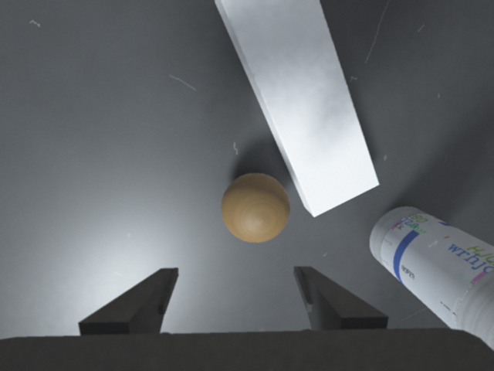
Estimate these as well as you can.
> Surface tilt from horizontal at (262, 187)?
53 degrees
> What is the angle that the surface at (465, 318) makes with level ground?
90 degrees
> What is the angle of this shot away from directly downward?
18 degrees
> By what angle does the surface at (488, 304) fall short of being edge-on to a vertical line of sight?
0 degrees
